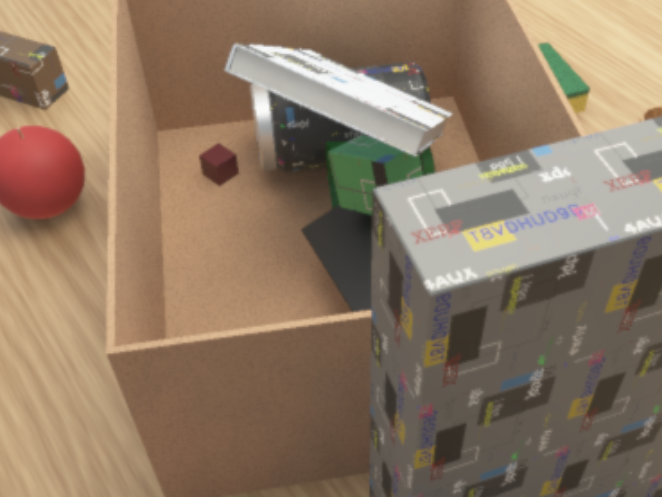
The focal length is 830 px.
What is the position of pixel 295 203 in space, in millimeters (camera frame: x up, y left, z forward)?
(39, 31, 741)

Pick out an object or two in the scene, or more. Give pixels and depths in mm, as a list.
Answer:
- cube (219,164): 745 mm

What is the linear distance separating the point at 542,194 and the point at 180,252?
0.440 meters

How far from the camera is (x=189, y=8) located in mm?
732

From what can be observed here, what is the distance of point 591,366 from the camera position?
36.0cm

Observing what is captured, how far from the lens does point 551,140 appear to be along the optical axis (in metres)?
0.584

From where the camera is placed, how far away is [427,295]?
28.8 centimetres

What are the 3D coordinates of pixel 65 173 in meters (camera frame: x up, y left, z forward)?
(0.062, 0.220, 0.704)

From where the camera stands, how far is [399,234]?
0.305 meters

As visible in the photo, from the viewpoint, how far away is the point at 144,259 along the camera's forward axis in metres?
0.588

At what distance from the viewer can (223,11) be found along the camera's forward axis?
73.9 centimetres

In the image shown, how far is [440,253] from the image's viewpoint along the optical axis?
11.70 inches

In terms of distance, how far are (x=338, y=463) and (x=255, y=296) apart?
0.175m
